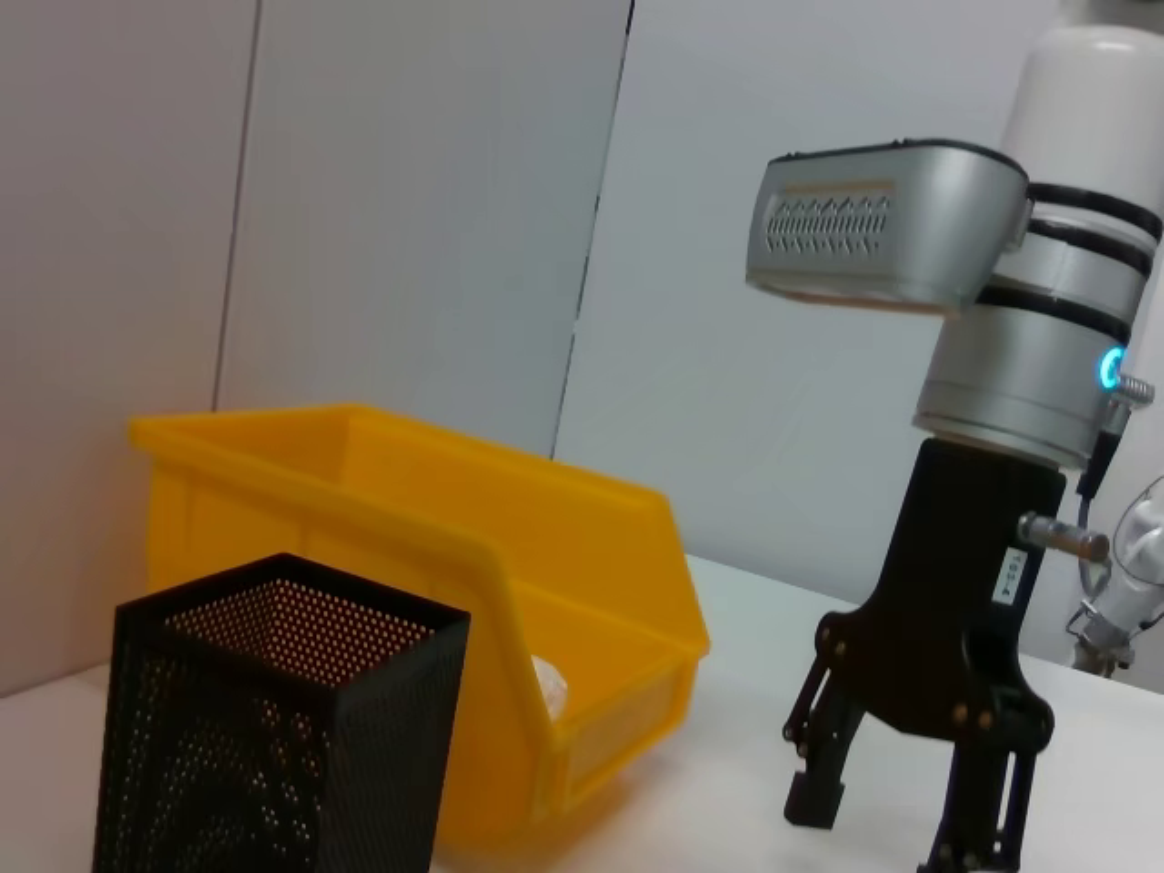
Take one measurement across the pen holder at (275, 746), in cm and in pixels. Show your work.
Actual size ≈ 9.5 cm
Edges: (107, 706), (450, 736)
Apparent size = √((450 - 107)² + (736 - 706)²) = 344 px
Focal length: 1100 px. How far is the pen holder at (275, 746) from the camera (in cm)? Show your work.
Distance = focal length × actual size / apparent size = 1100 × 9.5 / 344 = 30.4 cm
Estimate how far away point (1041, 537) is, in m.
0.33
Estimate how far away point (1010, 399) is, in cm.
33.2
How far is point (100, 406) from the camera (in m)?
0.47
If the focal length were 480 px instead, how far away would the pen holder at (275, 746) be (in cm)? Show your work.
Distance = focal length × actual size / apparent size = 480 × 9.5 / 344 = 13.3 cm
